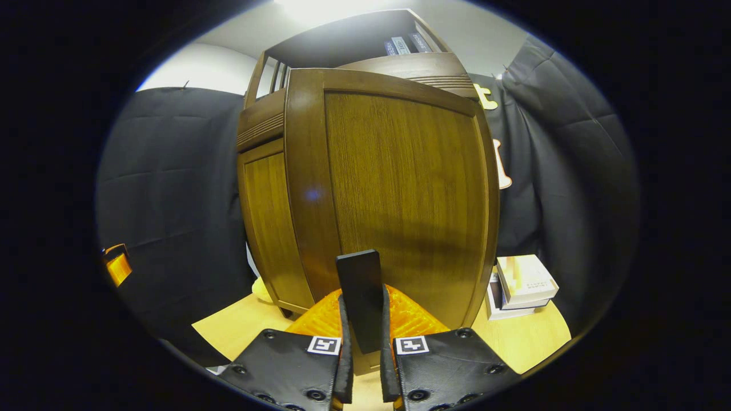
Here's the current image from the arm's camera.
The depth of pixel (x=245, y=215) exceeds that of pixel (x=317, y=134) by 25.4 centimetres.
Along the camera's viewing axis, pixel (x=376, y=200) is 17.1 centimetres out.
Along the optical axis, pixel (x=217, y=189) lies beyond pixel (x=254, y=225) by 46.3 centimetres.
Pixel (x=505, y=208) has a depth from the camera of 76.7 centimetres.
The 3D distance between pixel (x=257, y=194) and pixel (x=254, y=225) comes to 8.9 centimetres.
